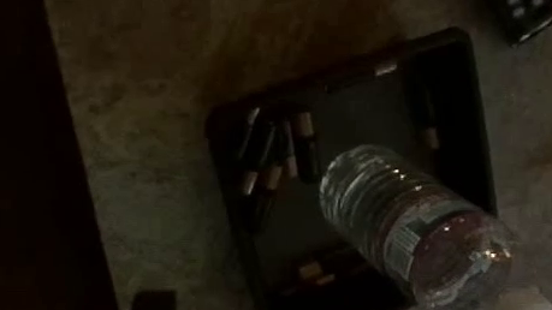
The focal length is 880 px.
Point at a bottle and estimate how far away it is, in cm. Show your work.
Position in the image: (426, 237)
Edges: (405, 289), (477, 207)
Size in the image = √((477 - 405)² + (289 - 207)²) = 109 px
Real size ≈ 5.8 cm
Distance = focal length × real size / size in the image = 880 × 5.8 / 109 = 46.8 cm
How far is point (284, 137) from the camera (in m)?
0.543
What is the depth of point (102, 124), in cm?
52.4
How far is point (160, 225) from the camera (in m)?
0.558
